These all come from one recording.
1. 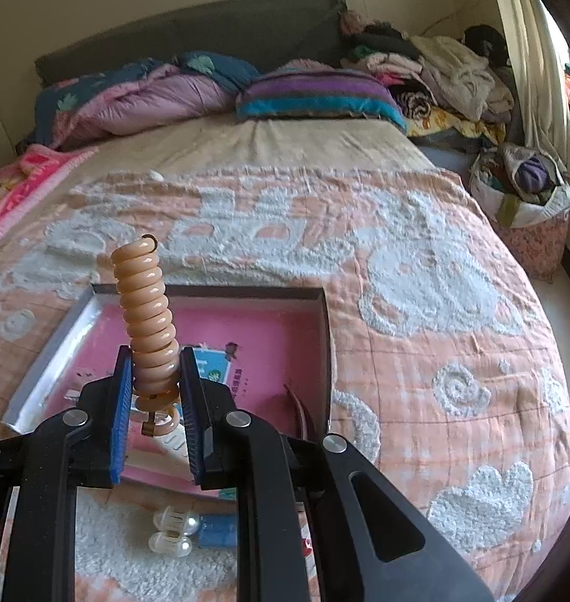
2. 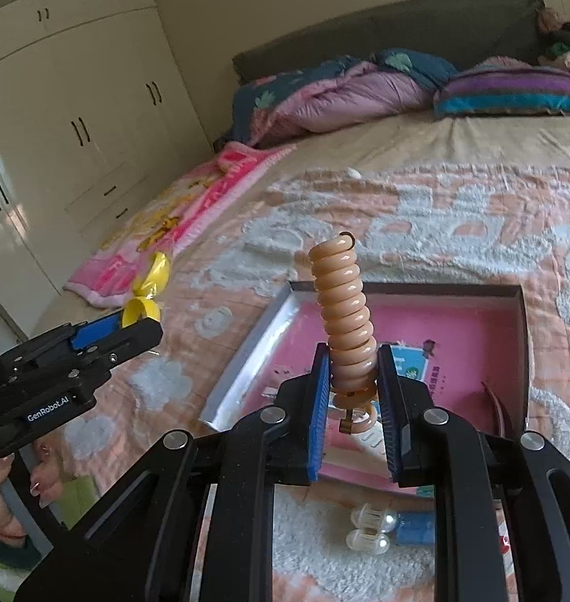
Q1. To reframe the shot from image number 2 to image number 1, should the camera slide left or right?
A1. right

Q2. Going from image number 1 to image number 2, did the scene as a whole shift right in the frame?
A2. yes

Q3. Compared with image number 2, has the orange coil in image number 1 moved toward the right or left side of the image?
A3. left

